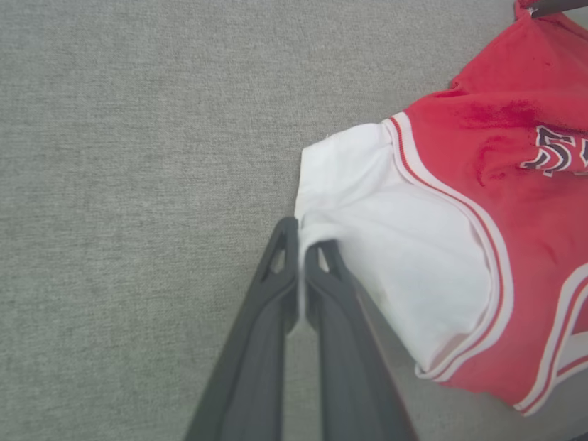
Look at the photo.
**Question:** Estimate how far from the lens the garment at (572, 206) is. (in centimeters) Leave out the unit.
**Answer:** 22.1

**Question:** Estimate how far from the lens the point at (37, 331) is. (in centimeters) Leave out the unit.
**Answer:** 15.0

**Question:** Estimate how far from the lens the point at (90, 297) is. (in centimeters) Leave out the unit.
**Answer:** 15.7

